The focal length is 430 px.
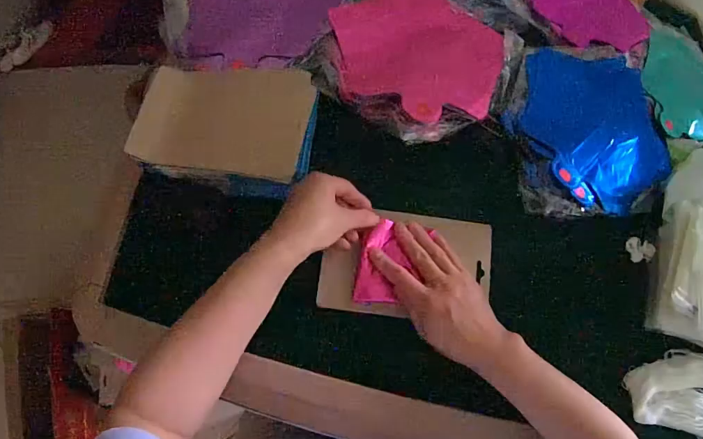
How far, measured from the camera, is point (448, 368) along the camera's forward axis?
391 millimetres

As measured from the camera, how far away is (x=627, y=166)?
1.553ft

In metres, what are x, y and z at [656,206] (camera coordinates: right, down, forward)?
(0.408, -0.034, 0.469)

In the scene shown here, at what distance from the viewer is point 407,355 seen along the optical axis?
15.91 inches

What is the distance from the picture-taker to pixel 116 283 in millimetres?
422

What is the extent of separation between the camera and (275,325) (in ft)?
1.412

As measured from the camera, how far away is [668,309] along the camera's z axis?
0.395 meters

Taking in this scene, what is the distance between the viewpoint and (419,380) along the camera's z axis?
390 millimetres

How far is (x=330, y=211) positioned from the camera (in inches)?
15.99

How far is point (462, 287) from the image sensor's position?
407 millimetres
